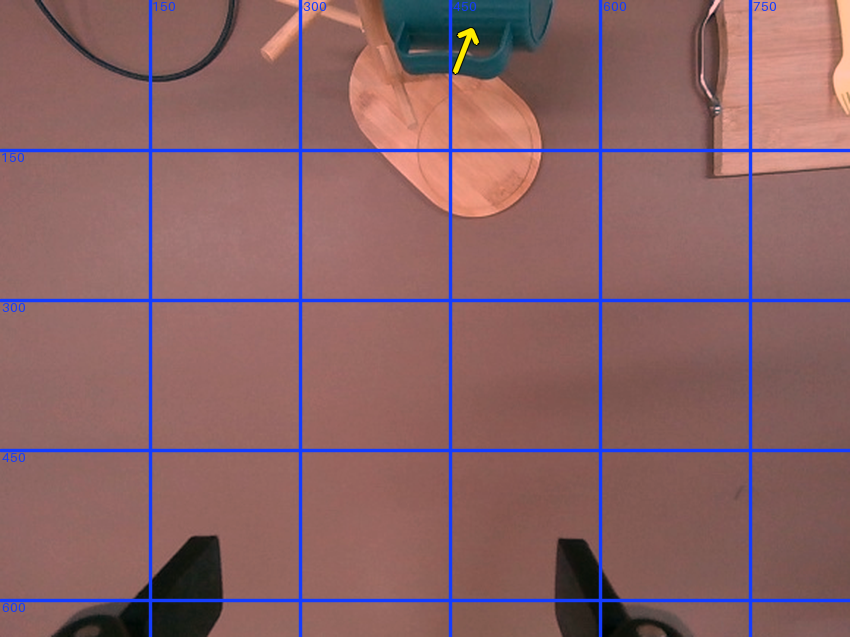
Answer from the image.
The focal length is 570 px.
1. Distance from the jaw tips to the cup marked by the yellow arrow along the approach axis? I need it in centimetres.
22.5cm.
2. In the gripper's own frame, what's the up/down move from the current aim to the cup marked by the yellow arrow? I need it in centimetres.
Up by 25.7cm.
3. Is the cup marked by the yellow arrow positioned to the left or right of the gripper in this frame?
Right.
